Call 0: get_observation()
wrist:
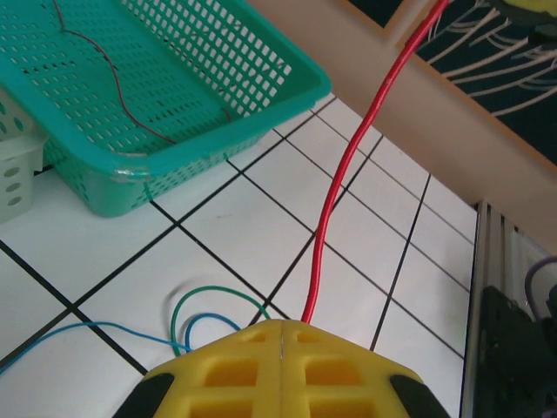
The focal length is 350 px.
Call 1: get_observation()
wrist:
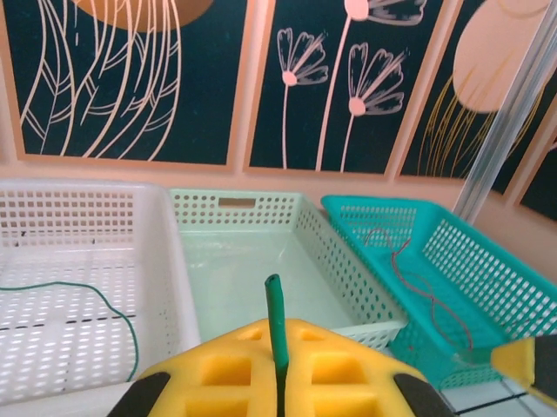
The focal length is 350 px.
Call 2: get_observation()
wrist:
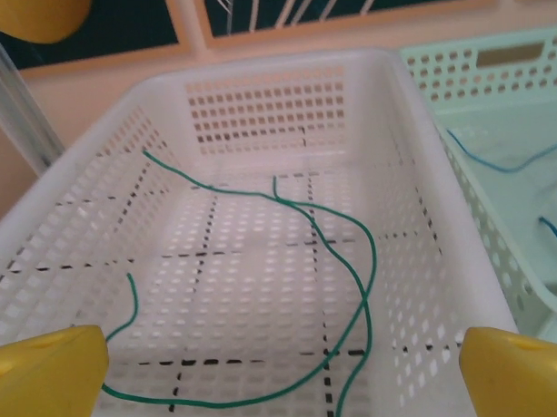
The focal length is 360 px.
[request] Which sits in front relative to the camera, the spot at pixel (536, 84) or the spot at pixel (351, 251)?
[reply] Comparing how far the spot at pixel (536, 84) and the spot at pixel (351, 251) are from the camera, the nearer is the spot at pixel (351, 251).
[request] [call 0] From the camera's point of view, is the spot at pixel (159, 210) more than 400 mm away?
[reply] No
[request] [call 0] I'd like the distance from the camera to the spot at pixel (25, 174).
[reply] The z-distance from the camera to the spot at pixel (25, 174) is 206 mm.
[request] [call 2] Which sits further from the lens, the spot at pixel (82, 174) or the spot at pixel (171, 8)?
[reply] Between the spot at pixel (171, 8) and the spot at pixel (82, 174), the one lying at greater depth is the spot at pixel (171, 8).
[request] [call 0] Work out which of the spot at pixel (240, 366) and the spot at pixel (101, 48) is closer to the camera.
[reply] Looking at the spot at pixel (240, 366) and the spot at pixel (101, 48), the camera sits closer to the spot at pixel (240, 366).
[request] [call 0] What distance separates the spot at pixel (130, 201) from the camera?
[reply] Relative to the camera, the spot at pixel (130, 201) sits at a depth of 246 mm.
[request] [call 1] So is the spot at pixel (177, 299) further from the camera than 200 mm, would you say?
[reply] Yes
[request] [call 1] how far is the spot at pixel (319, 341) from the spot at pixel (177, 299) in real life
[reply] In the real scene, the spot at pixel (177, 299) and the spot at pixel (319, 341) are separated by 271 mm, point to point.
